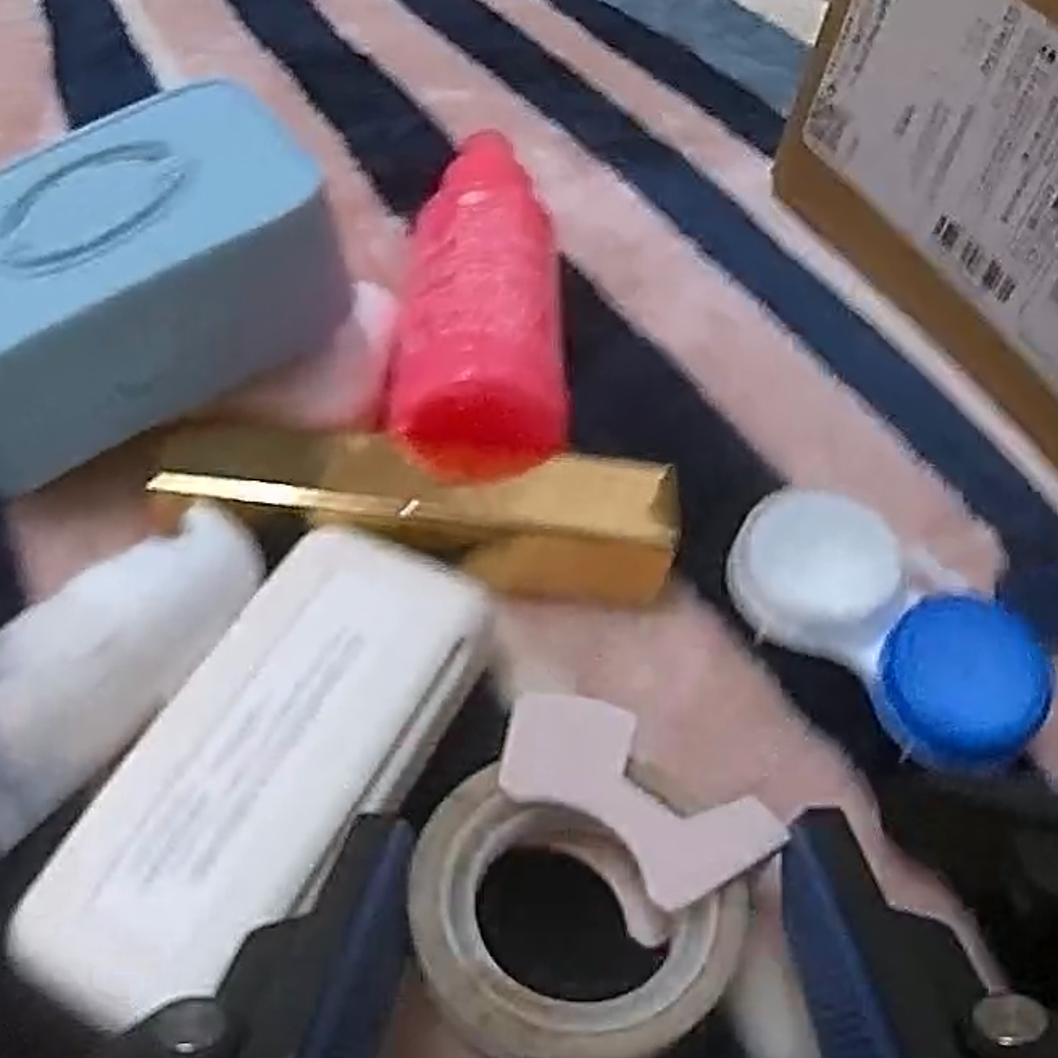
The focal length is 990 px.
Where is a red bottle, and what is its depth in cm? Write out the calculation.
Location: (479, 316)
Endpoints: (397, 302), (563, 309)
Apparent size = sqrt((563 - 397)^2 + (309 - 302)^2) = 166 px
True size: about 3.1 cm
Depth = focal length * true size / apparent size = 990 * 3.1 / 166 = 18.5 cm
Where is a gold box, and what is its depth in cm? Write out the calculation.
Location: (439, 510)
Endpoints: (147, 486), (680, 539)
Apparent size = sqrt((680 - 147)^2 + (539 - 486)^2) = 536 px
True size: about 8.8 cm
Depth = focal length * true size / apparent size = 990 * 8.8 / 536 = 16.3 cm
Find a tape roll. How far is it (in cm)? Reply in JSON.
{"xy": [579, 937], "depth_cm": 12.4}
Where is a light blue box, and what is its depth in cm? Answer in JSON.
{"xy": [116, 283], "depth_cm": 13.7}
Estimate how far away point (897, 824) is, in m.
0.147
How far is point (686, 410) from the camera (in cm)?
20.4
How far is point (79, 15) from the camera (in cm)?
29.1
